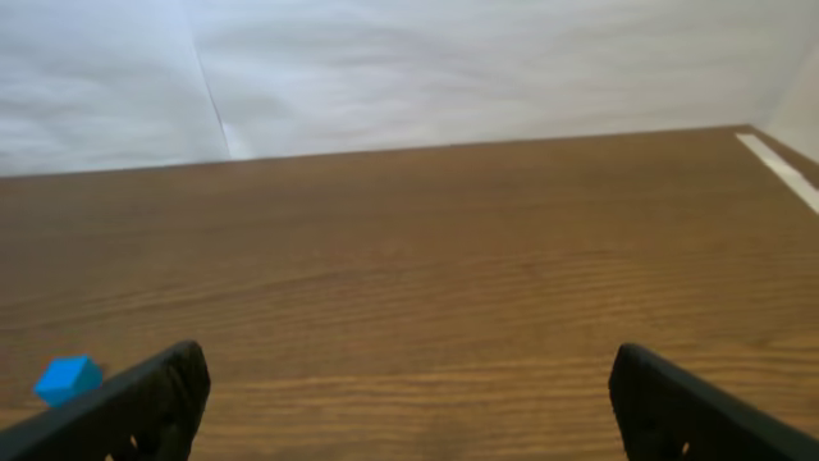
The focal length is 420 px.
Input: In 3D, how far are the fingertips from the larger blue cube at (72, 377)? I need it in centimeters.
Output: It measures 34.1 cm.
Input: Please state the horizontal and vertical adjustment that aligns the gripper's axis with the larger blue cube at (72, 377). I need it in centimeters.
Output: It's 25.7 cm left and 17.0 cm down in the gripper's frame.
